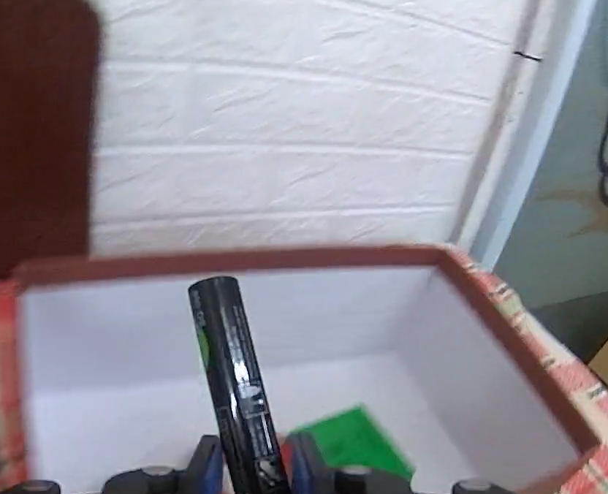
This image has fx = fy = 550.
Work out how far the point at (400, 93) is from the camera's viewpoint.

Around 567 millimeters.

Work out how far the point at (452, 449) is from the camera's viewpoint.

Around 361 millimeters.

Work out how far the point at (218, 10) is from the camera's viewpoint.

Around 420 millimeters.

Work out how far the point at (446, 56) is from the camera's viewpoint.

Around 569 millimeters.

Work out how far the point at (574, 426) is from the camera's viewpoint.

Around 274 millimeters.

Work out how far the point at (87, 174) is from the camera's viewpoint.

Around 408 millimeters.

